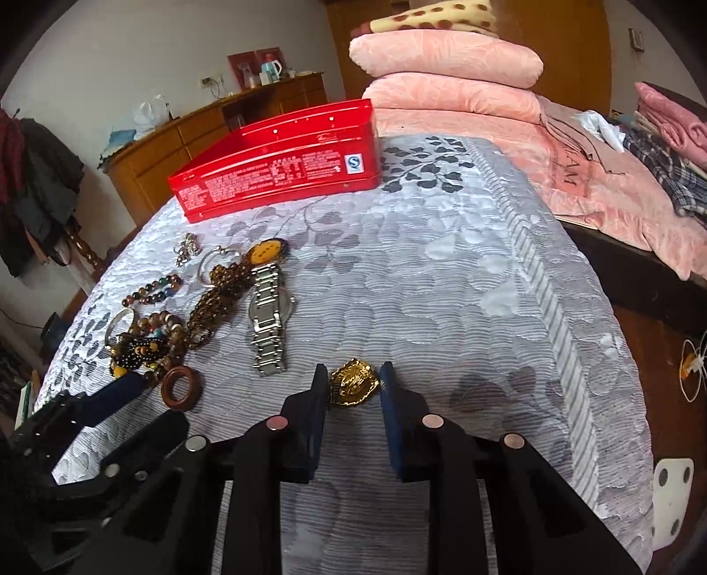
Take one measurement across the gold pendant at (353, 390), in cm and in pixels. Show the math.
Physical size ≈ 2.1 cm
Edge pixels: (338, 368), (363, 403)
Size in pixels = √((363 - 338)² + (403 - 368)²) = 43 px
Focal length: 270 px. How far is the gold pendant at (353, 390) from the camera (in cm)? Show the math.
Depth = focal length · physical size / size in pixels = 270 · 2.1 / 43 = 13.2 cm
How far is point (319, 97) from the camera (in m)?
2.214
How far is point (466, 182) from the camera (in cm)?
24.2
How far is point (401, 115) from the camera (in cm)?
70.8
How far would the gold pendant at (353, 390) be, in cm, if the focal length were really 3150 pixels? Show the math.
Depth = focal length · physical size / size in pixels = 3150 · 2.1 / 43 = 153.8 cm
